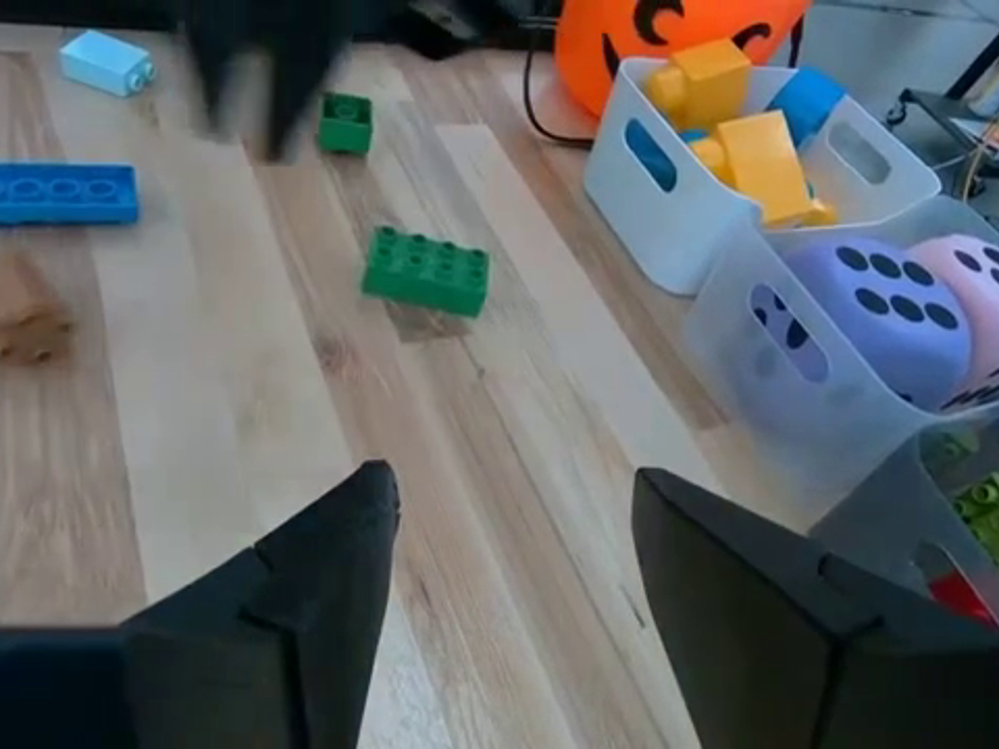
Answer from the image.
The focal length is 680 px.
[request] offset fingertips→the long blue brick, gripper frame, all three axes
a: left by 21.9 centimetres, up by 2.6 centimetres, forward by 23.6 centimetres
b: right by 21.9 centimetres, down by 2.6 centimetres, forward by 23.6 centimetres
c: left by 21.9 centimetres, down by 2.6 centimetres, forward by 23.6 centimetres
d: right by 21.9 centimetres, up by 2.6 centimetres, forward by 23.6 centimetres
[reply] a
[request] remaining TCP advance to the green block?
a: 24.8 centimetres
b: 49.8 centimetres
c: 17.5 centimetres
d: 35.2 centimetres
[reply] a
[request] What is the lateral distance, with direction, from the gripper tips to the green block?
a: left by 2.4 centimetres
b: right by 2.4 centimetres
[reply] a
